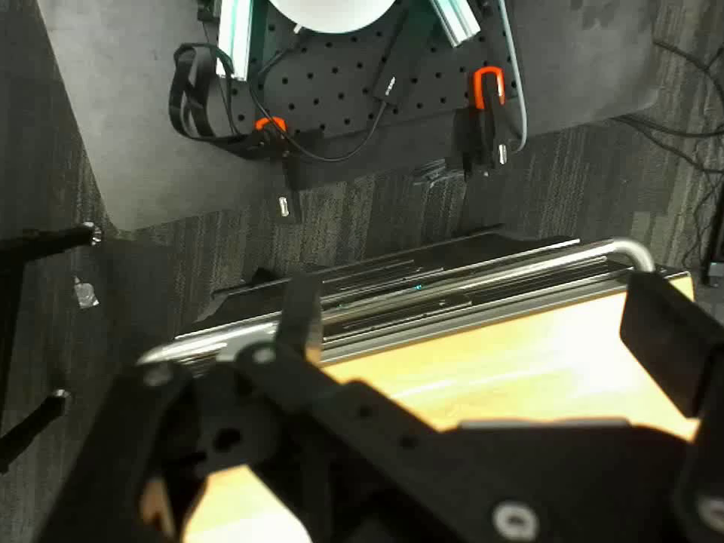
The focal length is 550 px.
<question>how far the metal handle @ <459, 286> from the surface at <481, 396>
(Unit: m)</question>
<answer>0.135 m.</answer>
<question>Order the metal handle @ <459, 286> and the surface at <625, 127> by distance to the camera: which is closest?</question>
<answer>The metal handle @ <459, 286>.</answer>
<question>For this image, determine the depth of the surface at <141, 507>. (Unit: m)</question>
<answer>0.078 m.</answer>
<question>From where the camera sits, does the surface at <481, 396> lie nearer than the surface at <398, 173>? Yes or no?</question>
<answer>Yes.</answer>
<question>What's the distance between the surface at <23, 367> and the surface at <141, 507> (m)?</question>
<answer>1.725 m.</answer>
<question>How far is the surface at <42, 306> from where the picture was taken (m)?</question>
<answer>1.516 m.</answer>
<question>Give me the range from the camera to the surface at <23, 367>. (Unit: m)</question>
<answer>1.542 m.</answer>
